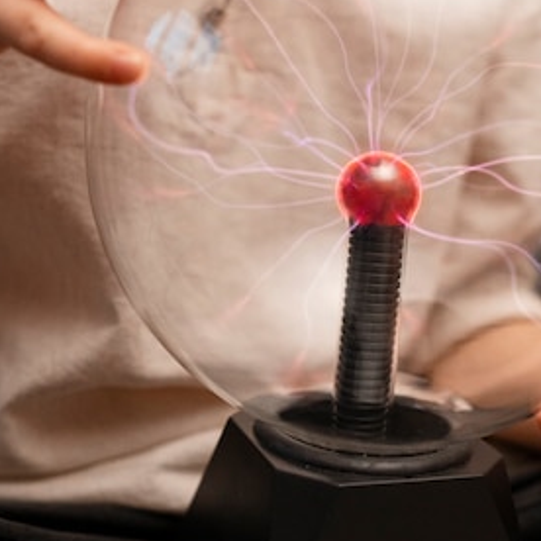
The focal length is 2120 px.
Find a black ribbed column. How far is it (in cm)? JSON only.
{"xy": [369, 330], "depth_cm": 69.8}
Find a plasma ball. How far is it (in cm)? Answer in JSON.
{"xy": [379, 191], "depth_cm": 68.8}
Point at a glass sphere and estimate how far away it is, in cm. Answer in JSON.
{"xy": [400, 128], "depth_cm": 70.6}
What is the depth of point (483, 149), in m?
0.716
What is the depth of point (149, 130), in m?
0.700
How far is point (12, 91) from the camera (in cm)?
84.3
